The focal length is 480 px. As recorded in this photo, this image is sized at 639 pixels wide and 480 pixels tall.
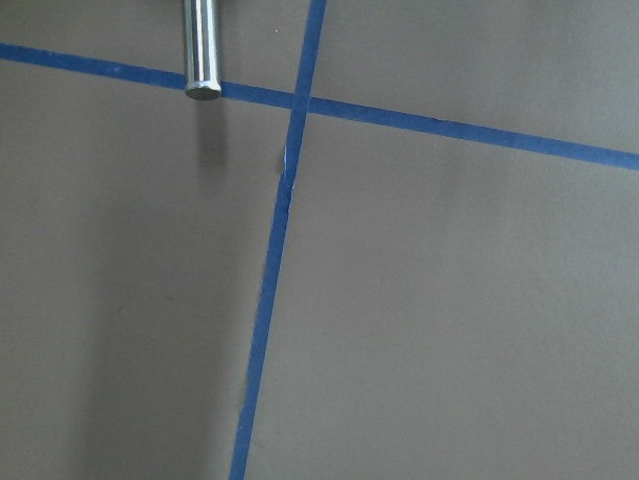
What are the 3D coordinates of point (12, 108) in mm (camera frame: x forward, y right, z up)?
(307, -196, 84)

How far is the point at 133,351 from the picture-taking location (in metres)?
0.315

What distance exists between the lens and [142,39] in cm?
30.6

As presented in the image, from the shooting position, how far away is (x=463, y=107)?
0.312 m

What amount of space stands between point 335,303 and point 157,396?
132mm

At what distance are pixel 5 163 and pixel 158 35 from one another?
12.8 centimetres

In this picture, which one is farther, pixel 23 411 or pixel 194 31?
pixel 23 411

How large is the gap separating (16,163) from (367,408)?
0.277 m

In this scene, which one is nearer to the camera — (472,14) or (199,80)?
(199,80)

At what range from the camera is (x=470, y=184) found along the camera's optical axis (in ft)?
1.031

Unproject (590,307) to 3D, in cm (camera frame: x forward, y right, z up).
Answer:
(32.0, 17.9, -4.5)

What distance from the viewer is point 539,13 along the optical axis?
31.1 cm

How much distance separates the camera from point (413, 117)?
0.312m

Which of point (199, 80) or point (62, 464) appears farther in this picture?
point (62, 464)

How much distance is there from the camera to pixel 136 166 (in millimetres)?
310

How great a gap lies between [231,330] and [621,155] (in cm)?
28.0

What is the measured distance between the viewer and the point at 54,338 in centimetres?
31.4

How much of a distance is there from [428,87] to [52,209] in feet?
0.834

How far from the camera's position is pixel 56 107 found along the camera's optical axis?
1.008ft

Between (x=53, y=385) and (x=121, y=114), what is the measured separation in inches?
7.16

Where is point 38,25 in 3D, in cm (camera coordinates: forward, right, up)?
(30.5, -17.8, 13.6)
